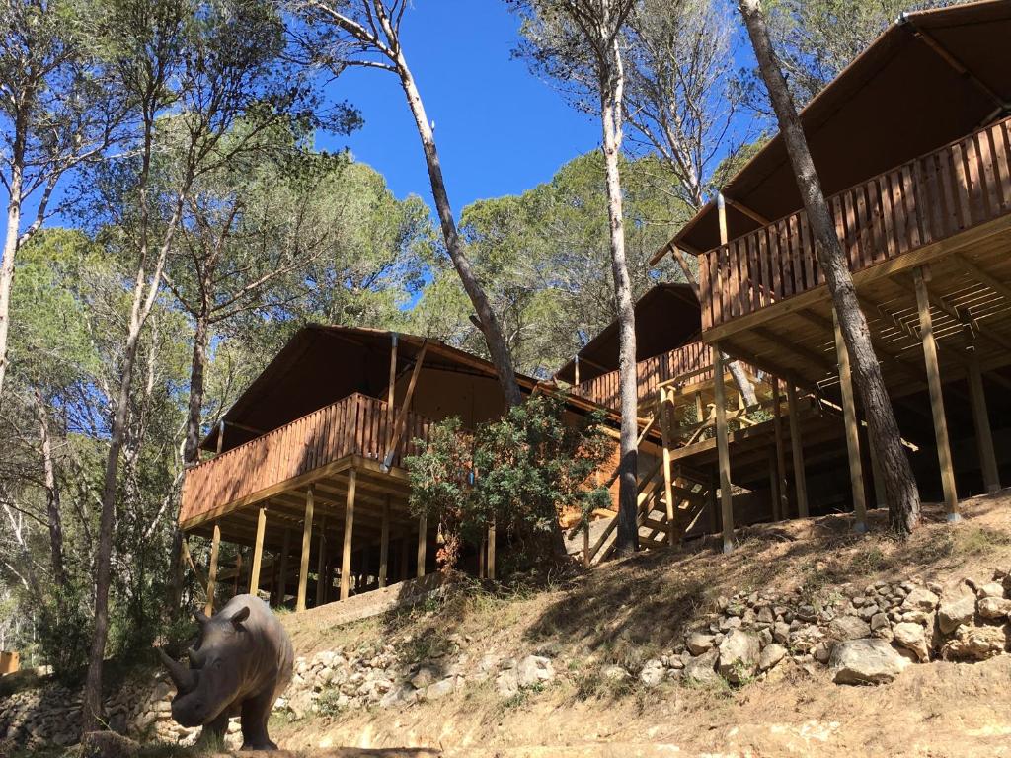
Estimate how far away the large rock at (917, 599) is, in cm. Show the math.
Opposite edges: (904, 599), (939, 600)
Actual size ~ 31.7 cm
Size in the image = sqrt((939 - 904)**2 + (600 - 599)**2) = 35 px
Focal length ~ 1030 px
Distance = focal length * actual size / size in the image = 1030 * 31.7 / 35 = 932.9 cm
